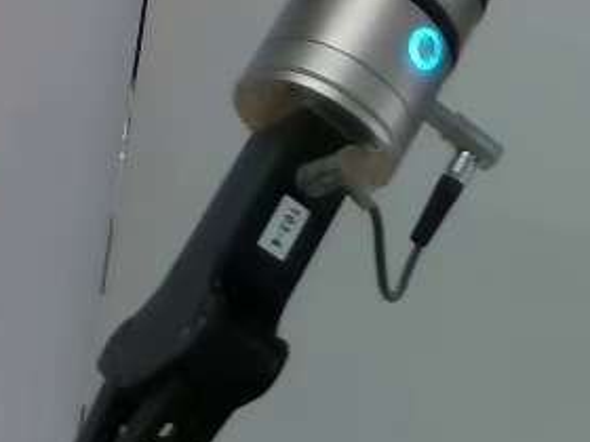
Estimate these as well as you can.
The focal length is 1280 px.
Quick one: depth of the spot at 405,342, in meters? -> 0.857 m
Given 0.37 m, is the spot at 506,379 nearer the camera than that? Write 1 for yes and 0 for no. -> 0
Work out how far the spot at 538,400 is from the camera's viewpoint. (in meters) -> 0.828 m
